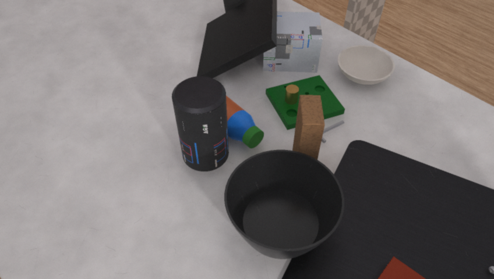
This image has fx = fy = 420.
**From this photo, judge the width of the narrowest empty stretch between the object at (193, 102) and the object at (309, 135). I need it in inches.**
3.6

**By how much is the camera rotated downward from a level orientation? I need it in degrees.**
49

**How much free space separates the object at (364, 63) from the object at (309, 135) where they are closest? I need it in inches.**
6.0

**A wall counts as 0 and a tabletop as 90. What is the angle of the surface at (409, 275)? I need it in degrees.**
90

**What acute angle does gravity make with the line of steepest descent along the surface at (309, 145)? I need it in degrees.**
0

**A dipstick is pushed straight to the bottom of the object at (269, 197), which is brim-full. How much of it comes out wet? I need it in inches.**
2.3

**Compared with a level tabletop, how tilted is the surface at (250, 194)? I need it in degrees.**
70

